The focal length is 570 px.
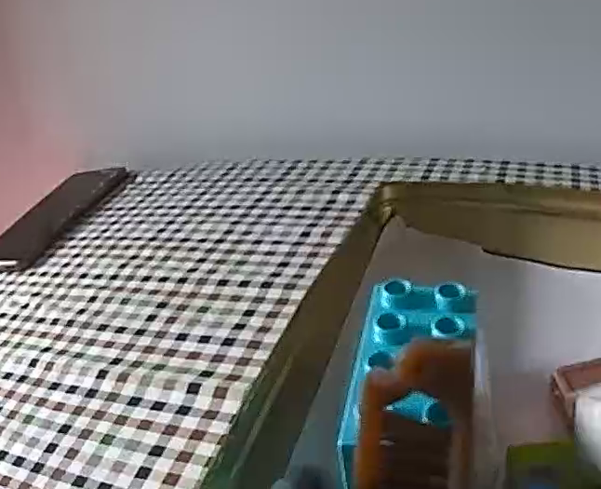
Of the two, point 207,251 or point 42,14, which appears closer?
point 207,251

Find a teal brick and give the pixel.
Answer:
(413, 318)

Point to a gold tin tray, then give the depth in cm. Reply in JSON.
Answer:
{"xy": [562, 210], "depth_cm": 25.6}

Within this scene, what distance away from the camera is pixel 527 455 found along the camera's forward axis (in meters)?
0.14

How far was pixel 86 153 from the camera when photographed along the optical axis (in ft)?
1.82

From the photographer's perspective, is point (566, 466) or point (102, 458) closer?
point (566, 466)

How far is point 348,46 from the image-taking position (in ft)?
1.40

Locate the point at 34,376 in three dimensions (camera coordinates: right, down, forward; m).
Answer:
(-0.144, 0.063, 0.274)

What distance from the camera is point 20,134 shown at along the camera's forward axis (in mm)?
572

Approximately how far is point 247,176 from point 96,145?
0.643 feet

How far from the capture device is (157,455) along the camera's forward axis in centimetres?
21.4

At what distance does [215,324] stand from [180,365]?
3.2cm

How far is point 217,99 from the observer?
0.48 meters

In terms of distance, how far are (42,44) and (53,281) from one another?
11.31 inches

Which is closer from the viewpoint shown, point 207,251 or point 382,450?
point 382,450

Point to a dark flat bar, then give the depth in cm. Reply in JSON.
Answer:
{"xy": [55, 229], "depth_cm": 42.2}

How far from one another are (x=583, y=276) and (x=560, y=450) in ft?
0.47

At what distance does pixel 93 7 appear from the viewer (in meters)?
0.47

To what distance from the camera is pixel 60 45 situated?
0.50m

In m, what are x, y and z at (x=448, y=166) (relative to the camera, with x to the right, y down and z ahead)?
(0.110, -0.061, 0.418)
